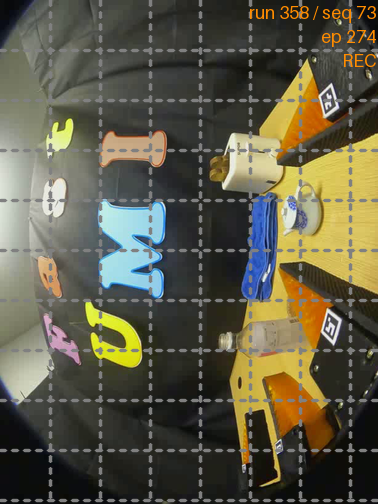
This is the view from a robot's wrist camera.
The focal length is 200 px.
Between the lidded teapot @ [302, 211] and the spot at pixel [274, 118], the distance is 36.8 cm.
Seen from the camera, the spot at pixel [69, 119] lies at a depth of 65.3 cm.
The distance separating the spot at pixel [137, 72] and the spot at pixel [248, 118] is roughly 53.7 cm.
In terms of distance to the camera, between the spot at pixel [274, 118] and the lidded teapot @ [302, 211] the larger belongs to the spot at pixel [274, 118].
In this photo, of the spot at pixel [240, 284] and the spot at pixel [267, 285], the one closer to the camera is the spot at pixel [267, 285].
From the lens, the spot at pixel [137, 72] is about 50.3 cm away.
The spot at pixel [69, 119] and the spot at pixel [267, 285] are 119.6 cm apart.
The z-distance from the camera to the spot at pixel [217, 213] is 65.4 cm.
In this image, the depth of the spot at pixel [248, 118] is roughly 58.4 cm.
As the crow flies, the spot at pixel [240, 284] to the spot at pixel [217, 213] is 26.9 cm.
